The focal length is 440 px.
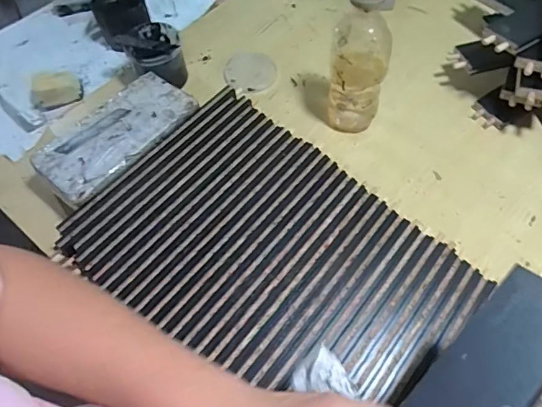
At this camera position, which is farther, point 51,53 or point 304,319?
point 51,53

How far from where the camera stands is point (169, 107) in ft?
1.902

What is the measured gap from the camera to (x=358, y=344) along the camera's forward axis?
429 millimetres

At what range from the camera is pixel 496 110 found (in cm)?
61.3

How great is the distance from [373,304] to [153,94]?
0.389 m

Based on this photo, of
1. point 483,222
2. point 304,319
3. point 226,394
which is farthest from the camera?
point 483,222

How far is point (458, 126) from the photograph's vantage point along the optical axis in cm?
62.5

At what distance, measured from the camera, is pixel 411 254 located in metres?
0.472

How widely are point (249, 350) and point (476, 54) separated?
51.9 cm

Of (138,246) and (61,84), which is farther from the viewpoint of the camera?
(61,84)

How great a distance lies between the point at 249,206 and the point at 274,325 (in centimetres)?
14.2

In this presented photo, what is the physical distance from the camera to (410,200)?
22.26 inches

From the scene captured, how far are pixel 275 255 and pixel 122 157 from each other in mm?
227

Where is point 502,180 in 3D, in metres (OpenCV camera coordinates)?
(0.312, -0.030, 0.573)

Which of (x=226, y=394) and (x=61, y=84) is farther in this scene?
(x=61, y=84)

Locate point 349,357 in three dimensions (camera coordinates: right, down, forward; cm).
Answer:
(7.6, 14.8, 42.3)

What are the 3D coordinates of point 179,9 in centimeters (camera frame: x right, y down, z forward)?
(-16.3, -34.8, 78.8)

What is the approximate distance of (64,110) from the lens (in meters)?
0.683

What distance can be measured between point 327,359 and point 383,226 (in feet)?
0.675

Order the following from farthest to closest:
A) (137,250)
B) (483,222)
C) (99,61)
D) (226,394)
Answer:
1. (99,61)
2. (483,222)
3. (137,250)
4. (226,394)

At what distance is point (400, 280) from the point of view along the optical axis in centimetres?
45.8

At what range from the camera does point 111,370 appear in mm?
300

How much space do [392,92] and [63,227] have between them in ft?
1.583
